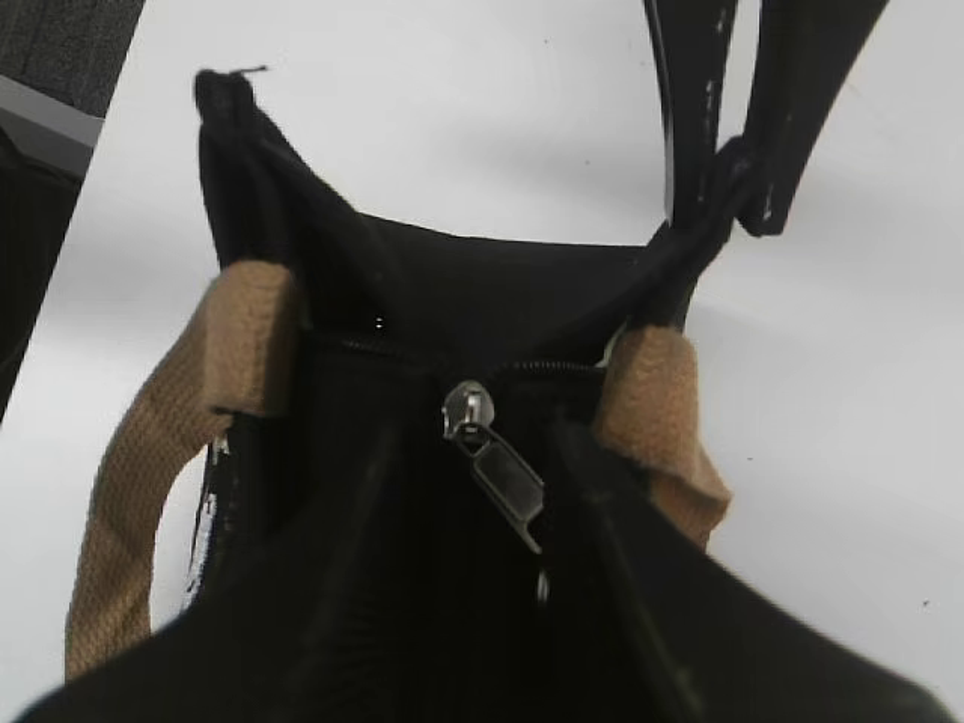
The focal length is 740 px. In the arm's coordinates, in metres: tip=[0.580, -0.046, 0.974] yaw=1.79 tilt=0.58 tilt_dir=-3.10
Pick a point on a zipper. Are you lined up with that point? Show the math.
Zipper: at (499, 452)
Going straight down, the gripper lands at: (478, 489)
Gap right in the picture ~ 0.003 m
Gap up in the picture ~ 0.005 m
Picture right, in the arm's axes = (cos(yaw), sin(yaw)) = (cos(1.79), sin(1.79)) = (-0.217, 0.976)
Picture up, in the arm's axes = (-sin(yaw), cos(yaw)) = (-0.976, -0.217)
Move = gap right * picture right + gap up * picture up = 0.003 * (-0.217, 0.976) + 0.005 * (-0.976, -0.217) = (-0.006, 0.002) m
Goal = tip + move = (0.580, -0.046) + (-0.006, 0.002) = (0.574, -0.044) m
Length of the move = sqrt((-0.006)**2 + 0.002**2) = 0.006 m
Lined up (within 0.02 m)? 0.006 < 0.02, so yes
